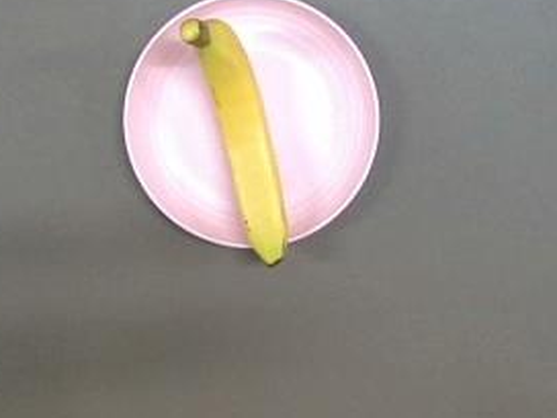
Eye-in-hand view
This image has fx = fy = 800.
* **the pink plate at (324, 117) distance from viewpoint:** 620mm
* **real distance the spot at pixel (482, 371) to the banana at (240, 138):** 285mm
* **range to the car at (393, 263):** not in this picture
